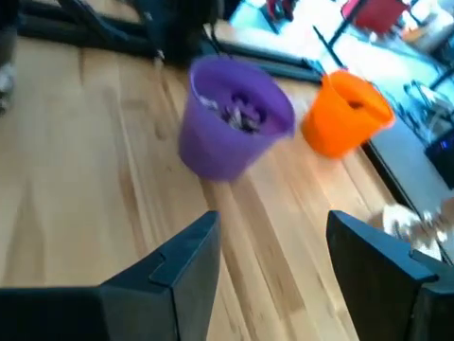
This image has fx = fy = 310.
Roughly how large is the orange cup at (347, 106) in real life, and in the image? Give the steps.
Physical size ≈ 17.4 cm
Edges: (304, 136), (375, 88)
Size in the image = sqrt((375 - 304)^2 + (136 - 88)^2) = 86 px
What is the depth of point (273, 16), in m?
3.204
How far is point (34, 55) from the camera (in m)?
0.425
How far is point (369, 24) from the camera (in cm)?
429.0
